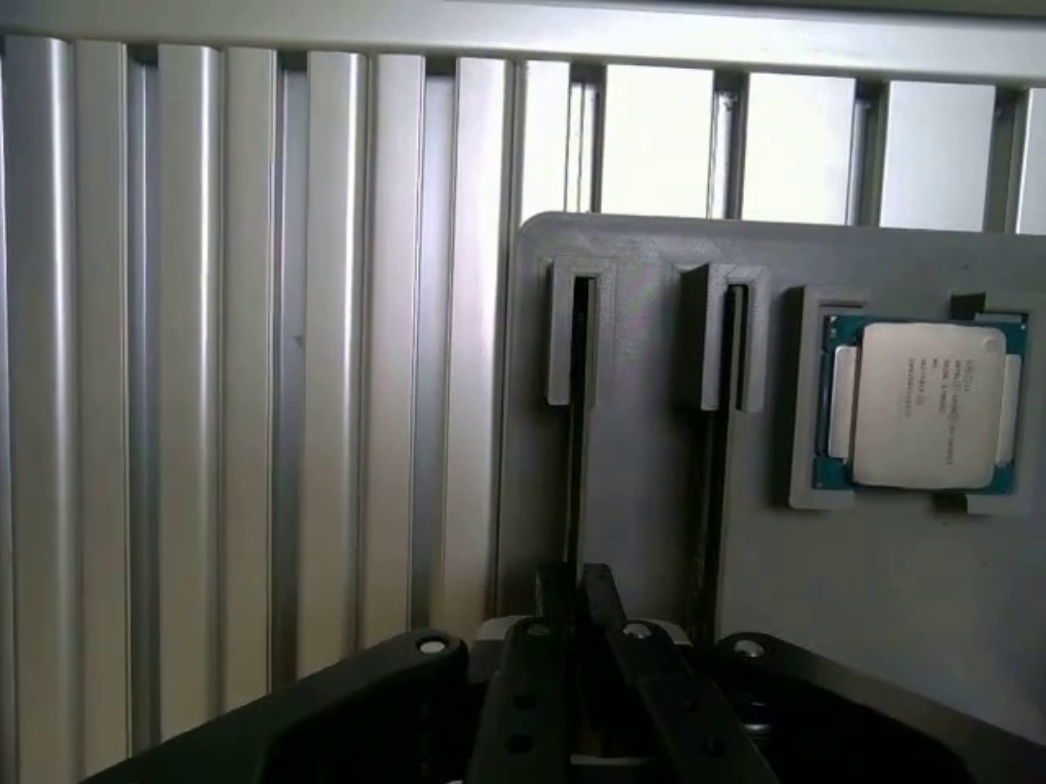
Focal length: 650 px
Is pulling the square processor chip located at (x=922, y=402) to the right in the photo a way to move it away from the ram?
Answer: Yes
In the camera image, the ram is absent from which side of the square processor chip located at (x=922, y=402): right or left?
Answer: Right
